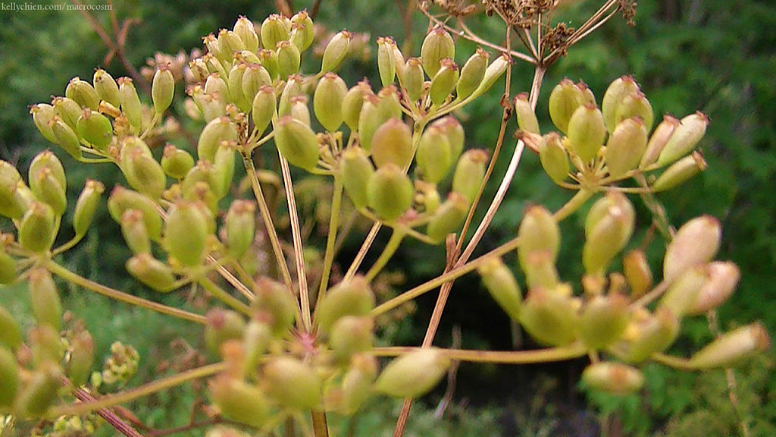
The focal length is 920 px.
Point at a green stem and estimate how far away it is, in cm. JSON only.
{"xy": [121, 294], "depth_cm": 7.9}
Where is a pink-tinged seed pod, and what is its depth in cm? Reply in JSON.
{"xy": [413, 373], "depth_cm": 6.9}
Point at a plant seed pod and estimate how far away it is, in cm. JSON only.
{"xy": [732, 347], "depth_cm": 7.0}
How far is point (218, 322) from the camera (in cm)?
6.7
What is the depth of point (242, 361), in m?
0.065
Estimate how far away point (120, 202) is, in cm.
7.9
